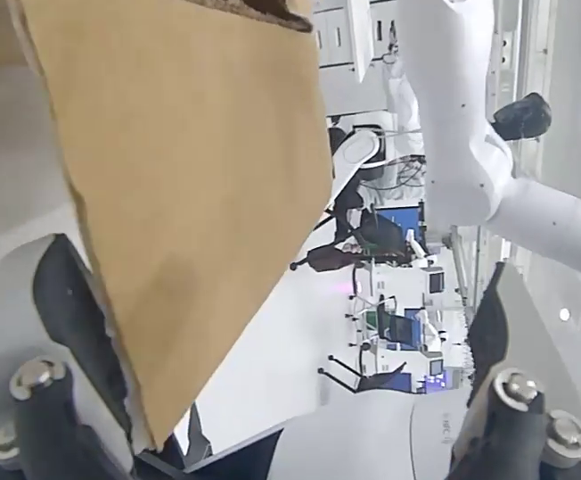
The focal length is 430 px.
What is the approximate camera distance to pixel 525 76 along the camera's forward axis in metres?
6.529

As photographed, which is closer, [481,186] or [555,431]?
[555,431]

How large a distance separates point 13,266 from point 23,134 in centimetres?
21.3

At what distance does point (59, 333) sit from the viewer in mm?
84

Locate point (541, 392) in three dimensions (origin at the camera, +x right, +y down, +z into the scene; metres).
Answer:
(0.048, 0.029, 0.080)

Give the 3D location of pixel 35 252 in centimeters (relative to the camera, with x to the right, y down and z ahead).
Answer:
(-6.0, 0.3, 9.7)

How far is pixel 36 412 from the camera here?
72 mm

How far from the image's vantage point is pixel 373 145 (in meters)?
2.027

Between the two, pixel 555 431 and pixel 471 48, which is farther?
pixel 471 48

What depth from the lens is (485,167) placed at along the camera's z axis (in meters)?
0.514

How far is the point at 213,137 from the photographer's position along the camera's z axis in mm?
170

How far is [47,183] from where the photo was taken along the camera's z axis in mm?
277

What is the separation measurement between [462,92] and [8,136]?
0.433 m

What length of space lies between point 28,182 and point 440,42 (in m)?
0.402

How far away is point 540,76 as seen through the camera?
6.484 m

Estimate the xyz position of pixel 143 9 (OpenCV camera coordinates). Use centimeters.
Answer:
(-4.2, -6.6, 12.0)

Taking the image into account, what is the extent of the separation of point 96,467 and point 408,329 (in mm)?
5194

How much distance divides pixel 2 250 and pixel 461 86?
454 mm

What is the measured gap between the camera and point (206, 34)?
15.9cm
